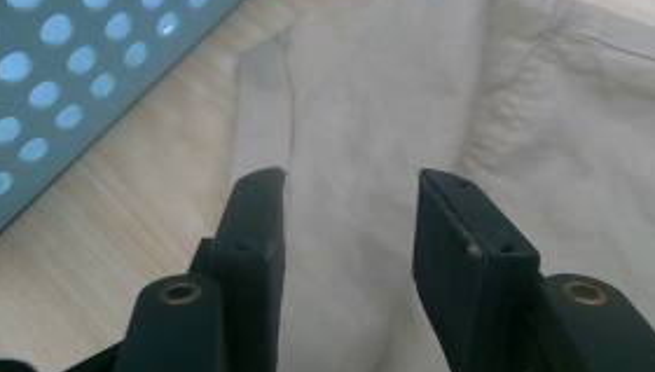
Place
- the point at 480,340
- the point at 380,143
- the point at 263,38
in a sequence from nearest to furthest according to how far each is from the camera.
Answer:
the point at 480,340 → the point at 380,143 → the point at 263,38

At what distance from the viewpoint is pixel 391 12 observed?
16.3cm

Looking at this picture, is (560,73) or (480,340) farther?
(560,73)

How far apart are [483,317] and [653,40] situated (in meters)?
0.166

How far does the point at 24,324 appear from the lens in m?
0.161

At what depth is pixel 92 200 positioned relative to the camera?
0.571 ft

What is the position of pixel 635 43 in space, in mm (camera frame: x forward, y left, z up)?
(189, -112, 52)

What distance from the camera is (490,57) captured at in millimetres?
187

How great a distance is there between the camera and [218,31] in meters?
0.195

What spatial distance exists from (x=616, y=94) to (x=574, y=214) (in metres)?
0.048

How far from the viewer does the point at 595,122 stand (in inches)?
7.04

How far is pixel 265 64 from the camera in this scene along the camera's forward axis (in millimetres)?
179

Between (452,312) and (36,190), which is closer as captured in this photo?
(452,312)

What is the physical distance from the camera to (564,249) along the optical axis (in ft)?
0.542

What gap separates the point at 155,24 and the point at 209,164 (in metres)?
0.050

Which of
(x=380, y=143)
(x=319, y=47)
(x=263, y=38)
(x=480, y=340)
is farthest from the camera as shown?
(x=263, y=38)

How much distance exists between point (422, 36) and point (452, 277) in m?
0.093

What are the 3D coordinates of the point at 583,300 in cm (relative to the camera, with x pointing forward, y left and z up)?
(6.9, -3.4, -1.5)

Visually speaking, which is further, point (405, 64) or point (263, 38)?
point (263, 38)

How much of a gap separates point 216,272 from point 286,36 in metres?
0.120

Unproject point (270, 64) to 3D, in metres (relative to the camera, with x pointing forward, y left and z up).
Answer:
(0.177, 0.020, 0.043)

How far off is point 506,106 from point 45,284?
16.9 cm

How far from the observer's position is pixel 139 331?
62 millimetres
